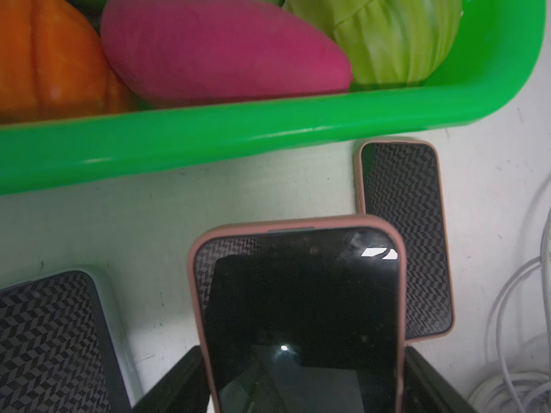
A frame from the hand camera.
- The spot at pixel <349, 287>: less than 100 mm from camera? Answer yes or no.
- yes
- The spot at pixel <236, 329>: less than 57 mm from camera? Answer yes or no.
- no
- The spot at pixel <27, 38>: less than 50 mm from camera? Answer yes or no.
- no
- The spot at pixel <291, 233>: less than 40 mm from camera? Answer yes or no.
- no
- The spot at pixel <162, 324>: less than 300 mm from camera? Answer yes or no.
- yes
